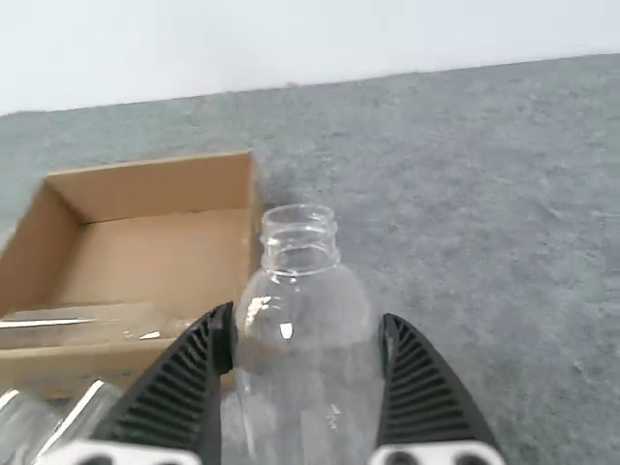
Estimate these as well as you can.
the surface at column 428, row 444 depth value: 8 centimetres
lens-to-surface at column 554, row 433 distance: 22 centimetres
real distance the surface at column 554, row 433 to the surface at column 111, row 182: 32 centimetres
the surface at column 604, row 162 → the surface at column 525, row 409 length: 21 centimetres
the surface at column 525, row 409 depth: 23 centimetres
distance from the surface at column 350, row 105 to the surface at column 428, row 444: 38 centimetres
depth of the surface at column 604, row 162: 33 centimetres
